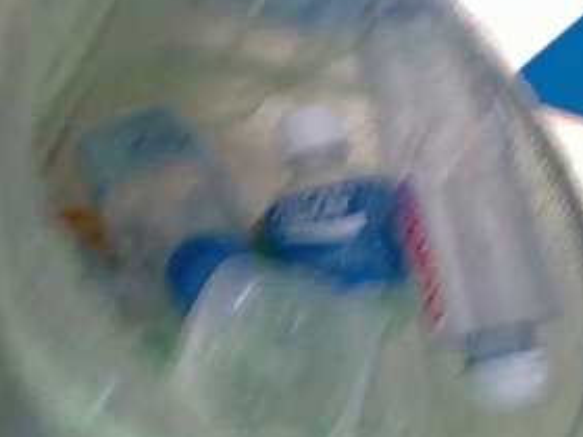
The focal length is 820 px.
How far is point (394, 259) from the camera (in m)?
0.341
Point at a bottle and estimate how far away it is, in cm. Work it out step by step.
Location: (332, 225)
Opposite edges: (272, 205), (392, 188)
Size in pixels = sqrt((392 - 272)**2 + (205 - 188)**2) = 121 px
Real size ~ 5.2 cm
Depth = focal length * real size / size in pixels = 820 * 5.2 / 121 = 35.2 cm
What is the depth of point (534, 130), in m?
0.380
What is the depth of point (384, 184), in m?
0.355
